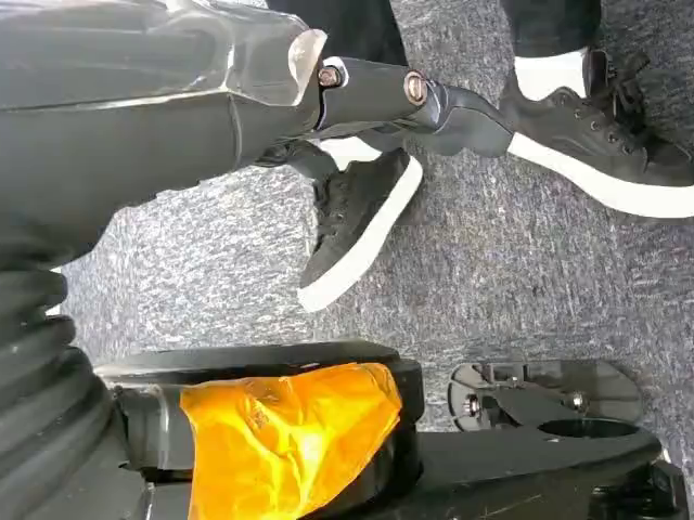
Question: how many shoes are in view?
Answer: there are two shoes in view.

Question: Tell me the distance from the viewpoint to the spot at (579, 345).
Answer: Approx. 61.7 cm

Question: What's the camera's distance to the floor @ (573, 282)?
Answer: Approx. 63.9 cm

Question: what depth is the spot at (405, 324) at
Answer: Approx. 74.5 cm

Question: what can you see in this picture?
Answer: there are black robot parts, an orange wrapping, and someone's feet in sneakers on a carpeted floor.

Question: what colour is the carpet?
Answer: the carpet is a speckled grey.

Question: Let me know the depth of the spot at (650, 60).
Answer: Approx. 64.3 cm

